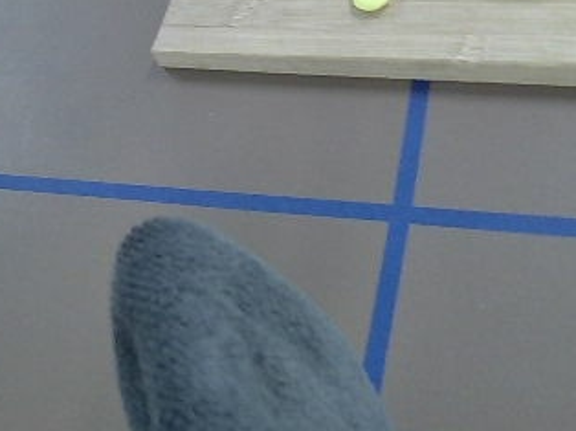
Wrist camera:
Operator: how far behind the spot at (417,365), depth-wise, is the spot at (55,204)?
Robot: about 89 mm
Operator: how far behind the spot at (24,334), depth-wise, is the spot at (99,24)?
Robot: about 101 mm
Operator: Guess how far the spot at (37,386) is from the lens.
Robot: about 432 mm
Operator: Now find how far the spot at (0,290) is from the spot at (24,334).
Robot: about 34 mm
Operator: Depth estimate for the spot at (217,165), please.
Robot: about 473 mm
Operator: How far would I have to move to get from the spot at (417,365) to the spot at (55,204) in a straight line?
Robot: about 225 mm
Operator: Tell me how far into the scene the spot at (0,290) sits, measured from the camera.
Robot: about 465 mm
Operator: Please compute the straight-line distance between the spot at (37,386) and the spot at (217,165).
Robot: about 153 mm
